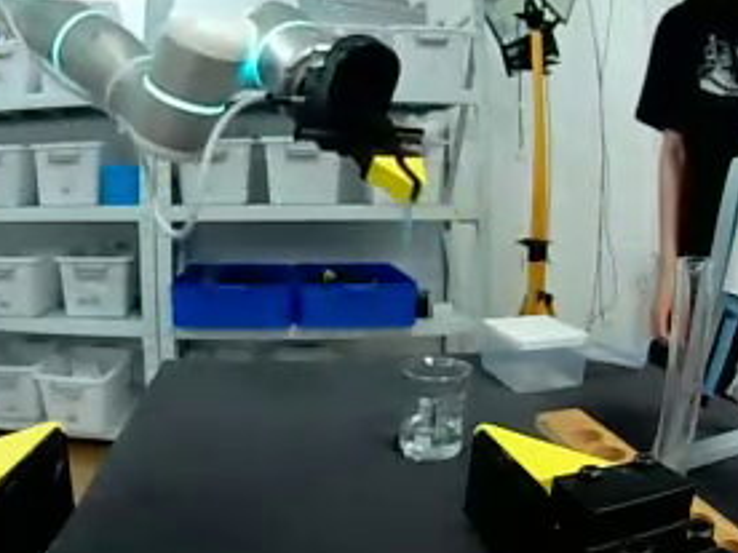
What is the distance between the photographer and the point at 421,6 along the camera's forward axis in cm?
239.9

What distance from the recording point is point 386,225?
8.298 feet

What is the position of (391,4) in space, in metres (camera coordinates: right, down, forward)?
(0.138, -1.237, 2.375)

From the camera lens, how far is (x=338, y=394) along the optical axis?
0.670 meters

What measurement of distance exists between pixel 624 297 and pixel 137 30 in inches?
105.16

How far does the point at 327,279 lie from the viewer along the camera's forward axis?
85.01 inches

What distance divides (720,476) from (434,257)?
2.185 m

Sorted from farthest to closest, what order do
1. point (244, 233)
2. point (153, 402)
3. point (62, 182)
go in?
point (244, 233) → point (62, 182) → point (153, 402)

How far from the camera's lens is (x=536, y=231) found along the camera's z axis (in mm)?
2040

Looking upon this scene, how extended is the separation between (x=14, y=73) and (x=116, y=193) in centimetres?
65.1

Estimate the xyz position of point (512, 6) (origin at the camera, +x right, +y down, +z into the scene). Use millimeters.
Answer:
(593, -1028, 1980)

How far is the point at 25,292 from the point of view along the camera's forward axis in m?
1.787

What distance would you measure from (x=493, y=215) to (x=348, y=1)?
1.175 metres

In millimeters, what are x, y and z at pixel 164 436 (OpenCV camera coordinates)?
(-195, 161, 512)

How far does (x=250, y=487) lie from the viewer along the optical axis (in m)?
0.432

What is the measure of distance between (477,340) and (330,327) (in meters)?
0.576

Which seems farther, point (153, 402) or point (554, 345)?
point (554, 345)

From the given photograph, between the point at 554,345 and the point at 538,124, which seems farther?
the point at 538,124

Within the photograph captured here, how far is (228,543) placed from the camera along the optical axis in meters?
0.349

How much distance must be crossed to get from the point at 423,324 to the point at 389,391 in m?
1.383

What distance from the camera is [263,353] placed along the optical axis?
2.246m

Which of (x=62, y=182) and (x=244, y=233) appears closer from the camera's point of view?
(x=62, y=182)

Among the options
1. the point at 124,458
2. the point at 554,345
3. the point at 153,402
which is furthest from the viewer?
the point at 554,345
